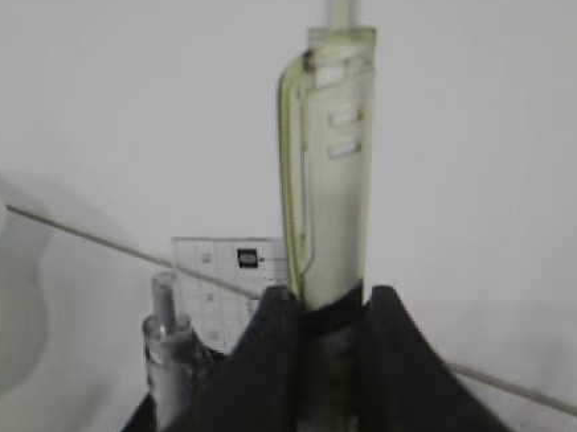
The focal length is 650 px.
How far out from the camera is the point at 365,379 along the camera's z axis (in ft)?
0.346

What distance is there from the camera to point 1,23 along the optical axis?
1.504ft

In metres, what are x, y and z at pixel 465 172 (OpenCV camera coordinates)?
(0.097, -0.024, 0.352)

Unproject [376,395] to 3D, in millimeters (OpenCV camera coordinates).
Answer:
(13, 26, 95)

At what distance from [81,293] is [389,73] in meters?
0.230

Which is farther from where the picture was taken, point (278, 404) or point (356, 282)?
point (356, 282)

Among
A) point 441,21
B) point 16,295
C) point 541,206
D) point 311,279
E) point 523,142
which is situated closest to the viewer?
point 311,279

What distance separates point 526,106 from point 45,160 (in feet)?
0.924

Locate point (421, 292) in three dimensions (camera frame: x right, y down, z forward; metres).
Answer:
(0.062, 0.036, 0.302)

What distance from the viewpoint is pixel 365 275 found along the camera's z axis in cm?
31.1

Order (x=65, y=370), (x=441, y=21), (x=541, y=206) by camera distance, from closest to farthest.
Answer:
(x=65, y=370)
(x=541, y=206)
(x=441, y=21)

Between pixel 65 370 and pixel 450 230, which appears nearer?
pixel 65 370

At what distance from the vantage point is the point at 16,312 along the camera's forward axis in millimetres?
302

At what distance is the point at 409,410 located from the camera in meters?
0.079

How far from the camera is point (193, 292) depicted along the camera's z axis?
5.99 inches

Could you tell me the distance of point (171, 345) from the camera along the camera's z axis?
0.140 m

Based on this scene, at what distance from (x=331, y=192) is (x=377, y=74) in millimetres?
325

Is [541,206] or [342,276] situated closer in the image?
[342,276]

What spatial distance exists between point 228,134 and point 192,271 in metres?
0.236

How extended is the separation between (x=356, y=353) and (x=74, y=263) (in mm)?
236

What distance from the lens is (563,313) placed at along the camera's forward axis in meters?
0.293

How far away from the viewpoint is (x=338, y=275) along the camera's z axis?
4.25 inches

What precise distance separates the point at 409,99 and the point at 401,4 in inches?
4.39
